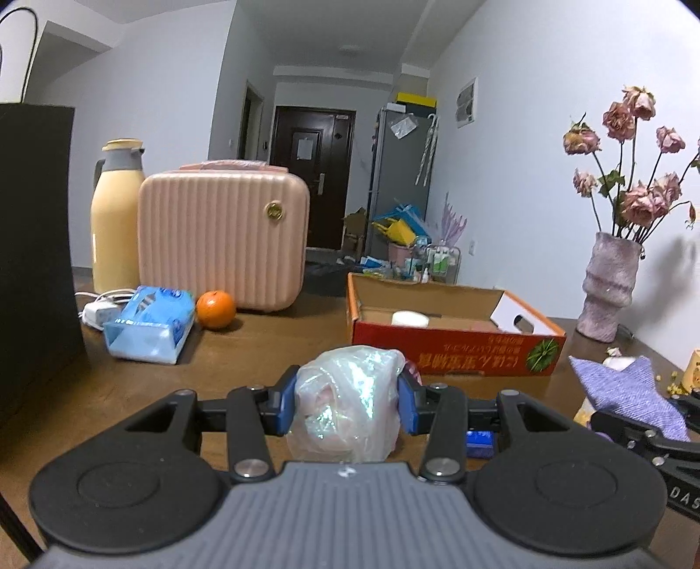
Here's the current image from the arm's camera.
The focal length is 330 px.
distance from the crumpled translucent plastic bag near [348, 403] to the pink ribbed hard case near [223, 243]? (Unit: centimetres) 45.2 centimetres
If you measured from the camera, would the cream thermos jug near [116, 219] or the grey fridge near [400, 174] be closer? The cream thermos jug
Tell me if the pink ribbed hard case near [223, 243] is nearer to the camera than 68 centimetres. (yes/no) Yes
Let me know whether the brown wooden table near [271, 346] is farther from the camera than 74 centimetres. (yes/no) No
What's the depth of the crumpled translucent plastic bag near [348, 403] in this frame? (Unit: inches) 4.7 inches
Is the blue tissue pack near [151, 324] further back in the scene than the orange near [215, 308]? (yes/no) No
